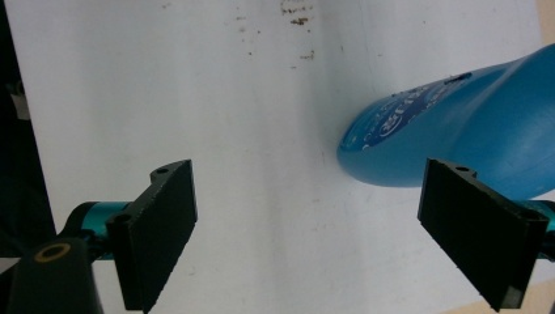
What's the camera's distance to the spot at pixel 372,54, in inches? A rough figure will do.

Close to 11 in.

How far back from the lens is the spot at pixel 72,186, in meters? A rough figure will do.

Roughly 0.23 m from the viewpoint.

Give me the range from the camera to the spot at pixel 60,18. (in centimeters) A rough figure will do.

Roughly 23 cm.

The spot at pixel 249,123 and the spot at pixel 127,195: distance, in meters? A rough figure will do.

It's about 0.12 m.

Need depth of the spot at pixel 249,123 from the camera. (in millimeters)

It's 258 mm away.

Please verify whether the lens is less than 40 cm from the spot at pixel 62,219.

Yes

